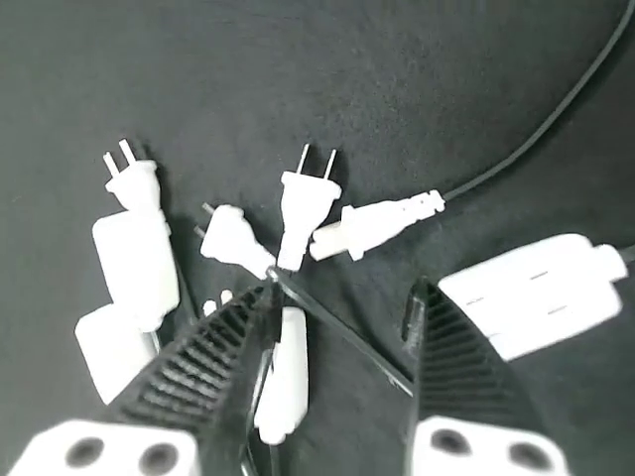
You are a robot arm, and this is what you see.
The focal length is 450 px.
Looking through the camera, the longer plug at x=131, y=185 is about 0.22m away.
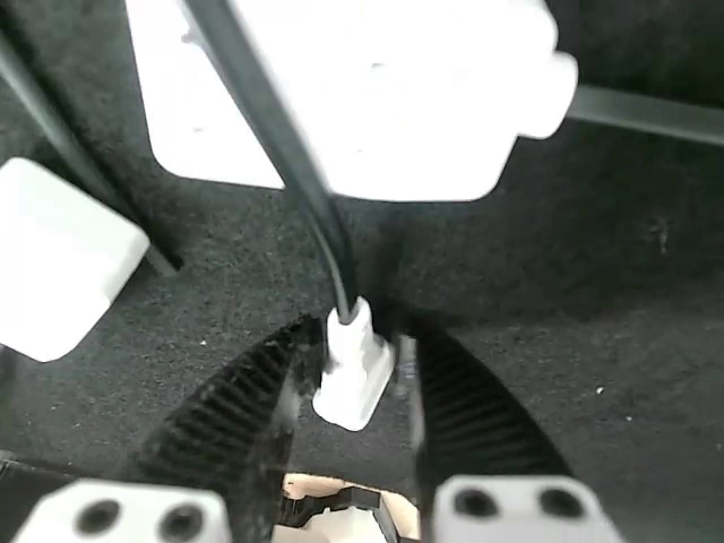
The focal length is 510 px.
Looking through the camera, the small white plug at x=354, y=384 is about 0.12m away.
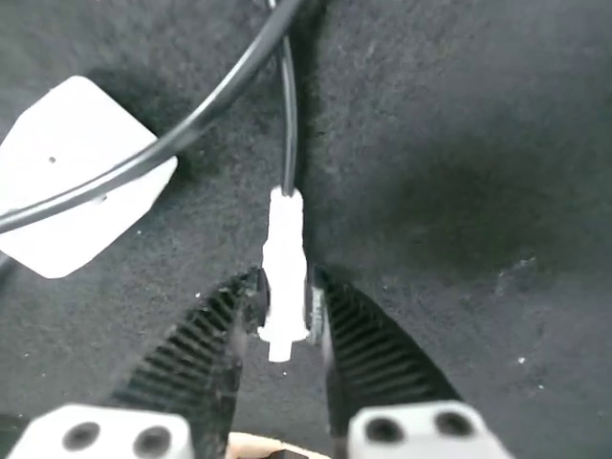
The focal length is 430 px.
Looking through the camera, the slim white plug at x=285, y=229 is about 0.11m away.
